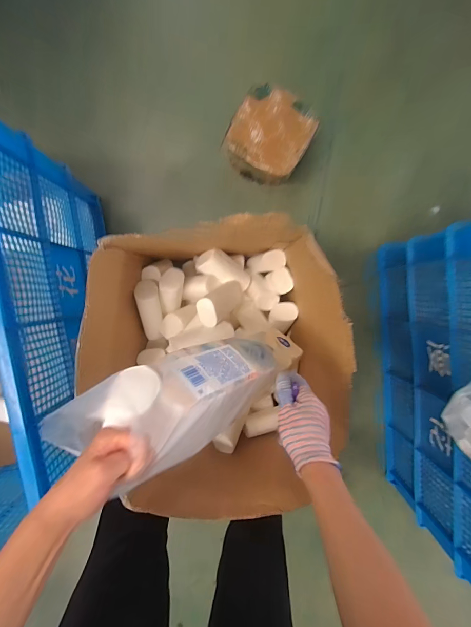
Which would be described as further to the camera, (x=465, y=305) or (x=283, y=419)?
(x=465, y=305)

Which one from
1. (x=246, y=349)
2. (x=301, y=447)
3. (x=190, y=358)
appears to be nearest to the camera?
(x=301, y=447)

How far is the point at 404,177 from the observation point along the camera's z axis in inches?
37.08

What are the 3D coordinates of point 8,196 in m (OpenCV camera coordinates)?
(-0.401, -0.207, 0.557)

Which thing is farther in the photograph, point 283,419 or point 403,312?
point 403,312

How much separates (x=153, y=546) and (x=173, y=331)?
1.358 ft

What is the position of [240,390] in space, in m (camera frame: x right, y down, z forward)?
(0.007, 0.117, 0.480)

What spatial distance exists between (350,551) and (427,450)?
633mm

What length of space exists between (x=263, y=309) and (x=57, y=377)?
0.49 m

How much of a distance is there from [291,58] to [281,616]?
125.0cm

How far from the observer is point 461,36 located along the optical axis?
2.791 ft

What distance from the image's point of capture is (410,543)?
191.1 cm

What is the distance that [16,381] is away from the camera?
0.49 meters

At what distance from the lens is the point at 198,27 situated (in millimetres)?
836

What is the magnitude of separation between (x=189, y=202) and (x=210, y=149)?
0.17m

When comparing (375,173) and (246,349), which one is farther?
(375,173)

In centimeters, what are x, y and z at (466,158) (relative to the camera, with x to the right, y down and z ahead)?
(69.1, -46.6, 94.3)

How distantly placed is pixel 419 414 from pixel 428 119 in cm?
82.8

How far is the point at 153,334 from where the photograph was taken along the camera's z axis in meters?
0.76

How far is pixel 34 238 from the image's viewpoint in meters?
0.62

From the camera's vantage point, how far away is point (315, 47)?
86.9cm

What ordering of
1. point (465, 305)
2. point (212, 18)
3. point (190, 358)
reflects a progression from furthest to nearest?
point (212, 18)
point (465, 305)
point (190, 358)

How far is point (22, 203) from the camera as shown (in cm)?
59.8
